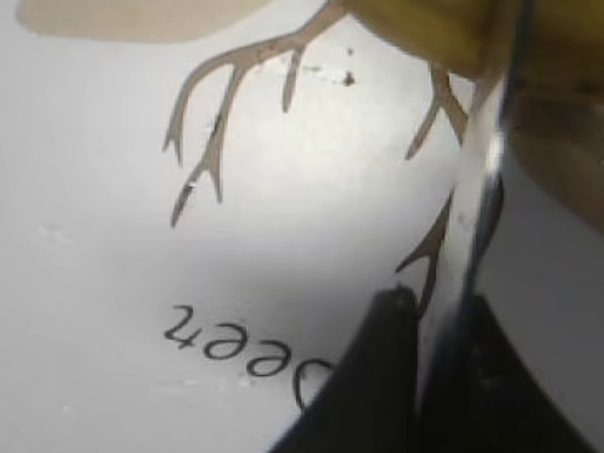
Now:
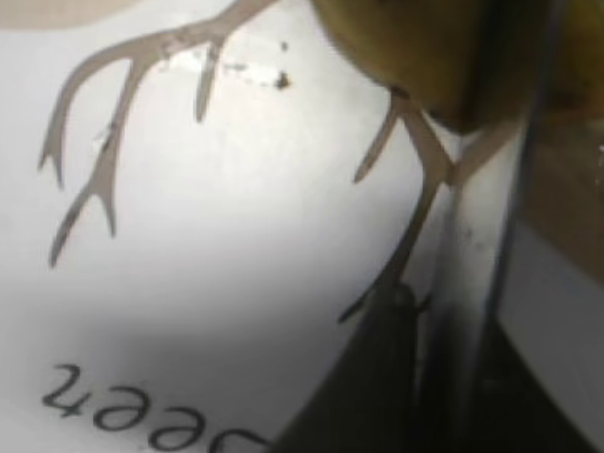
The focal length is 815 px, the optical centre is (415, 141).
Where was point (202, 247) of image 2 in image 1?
[299, 201]
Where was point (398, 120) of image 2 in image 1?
[440, 110]
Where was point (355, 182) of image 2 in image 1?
[407, 159]
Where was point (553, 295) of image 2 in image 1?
[556, 244]
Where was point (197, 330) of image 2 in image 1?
[294, 263]
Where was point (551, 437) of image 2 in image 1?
on the gripper
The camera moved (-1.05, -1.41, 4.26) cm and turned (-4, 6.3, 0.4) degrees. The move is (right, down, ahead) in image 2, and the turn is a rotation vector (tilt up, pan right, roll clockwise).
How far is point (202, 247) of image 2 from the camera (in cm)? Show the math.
Match in image 1: (299, 201)
Lens distortion: small
Corrected for the turn = (299, 201) rotated by (4, -6.3, -0.4) degrees = (206, 146)
Disparity in y = 146 − 247 = -101 px
Pixels from centre = 146 − 141 = 5 px
Depth = (focal length × move down − pixels from centre × move ahead) ÷ disparity = (815 × (-1.41) − 5 × 4.26) ÷ (-101) = (-1149.15 − 21.3) ÷ (-101) = -1170.45 ÷ (-101) = 11.6 cm
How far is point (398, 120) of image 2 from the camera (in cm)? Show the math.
Match in image 1: (440, 110)
Lens distortion: small
Corrected for the turn = (440, 110) rotated by (4, -6.3, -0.4) degrees = (350, 53)
Disparity in y = 53 − 120 = -67 px
Pixels from centre = 53 − 141 = -88 px
Depth = (focal length × move down − pixels from centre × move ahead) ÷ disparity = (815 × (-1.41) − (-88) × 4.26) ÷ (-67) = (-1149.15 − (-374.88)) ÷ (-67) = -774.27 ÷ (-67) = 11.6 cm
